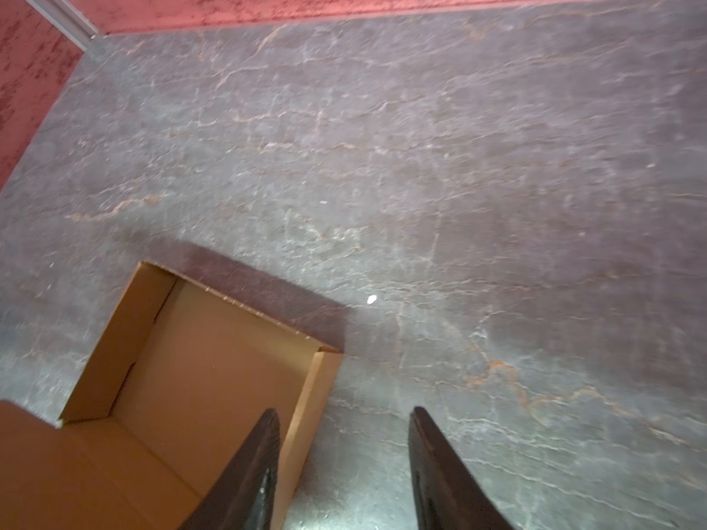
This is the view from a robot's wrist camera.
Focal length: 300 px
Tell me the distance between pixel (435,312) and pixel (442,480). [cm] 16 cm.
Which one is closer up, pixel (442,480) or pixel (435,312)? Pixel (442,480).
Is pixel (442,446) at less than 5 cm from the camera? (Y/N) N.
From the camera's point of view, which is nearer: pixel (125,431) or pixel (266,105)? Pixel (125,431).
i need the depth for pixel (591,106)
[cm] 23 cm.
How far back from the lens is pixel (229,311)? [cm] 27 cm.
Find the distance between pixel (591,106) and pixel (125,431). [cm] 46 cm.
